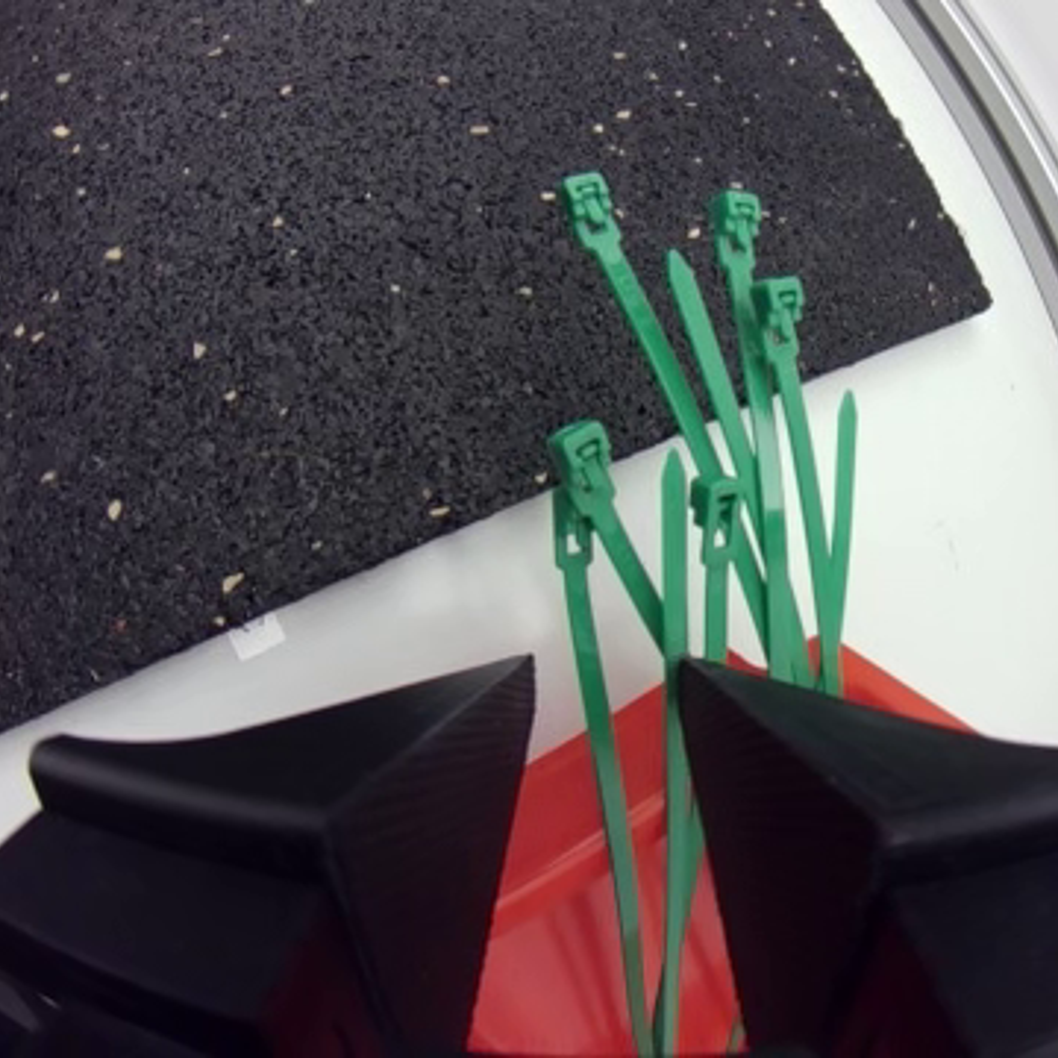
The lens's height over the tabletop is 18cm.
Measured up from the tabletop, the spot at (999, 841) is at 16cm.
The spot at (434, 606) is 0cm above the tabletop.
